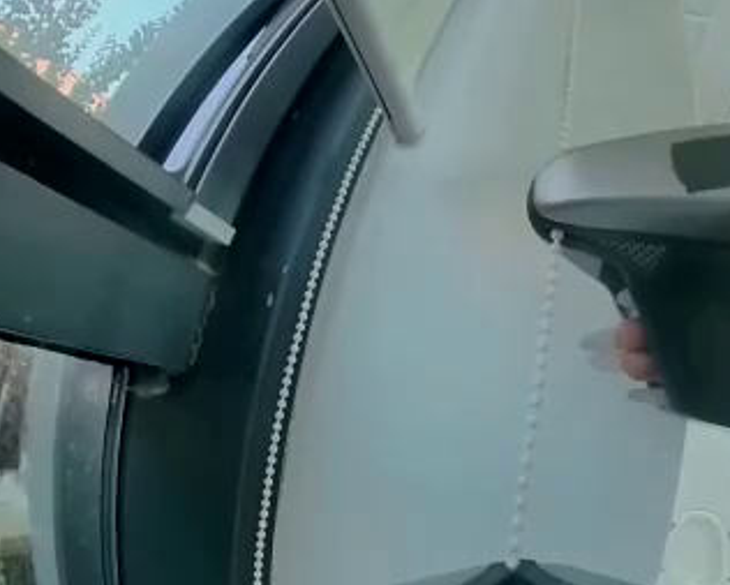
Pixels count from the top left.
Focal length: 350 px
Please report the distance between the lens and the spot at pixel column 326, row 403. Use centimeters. 22.0
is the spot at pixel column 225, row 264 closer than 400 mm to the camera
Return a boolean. True
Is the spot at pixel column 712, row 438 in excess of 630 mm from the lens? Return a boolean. True
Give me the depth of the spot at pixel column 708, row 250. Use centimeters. 7.2
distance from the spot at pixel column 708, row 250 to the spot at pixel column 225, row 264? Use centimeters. 24.5
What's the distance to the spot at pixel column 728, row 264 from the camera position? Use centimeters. 6.9
